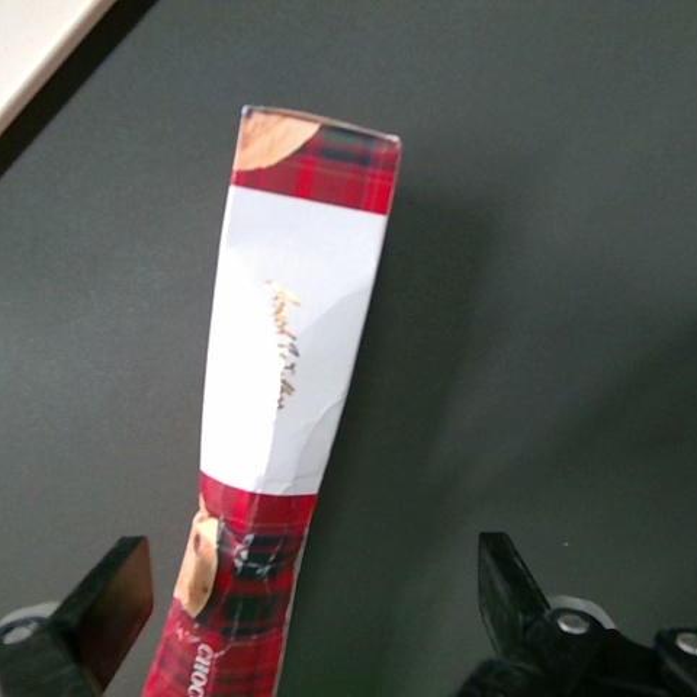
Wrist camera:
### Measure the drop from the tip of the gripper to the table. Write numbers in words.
two inches

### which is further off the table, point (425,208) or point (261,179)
point (261,179)

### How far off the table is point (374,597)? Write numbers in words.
zero inches

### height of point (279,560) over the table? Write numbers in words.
two inches

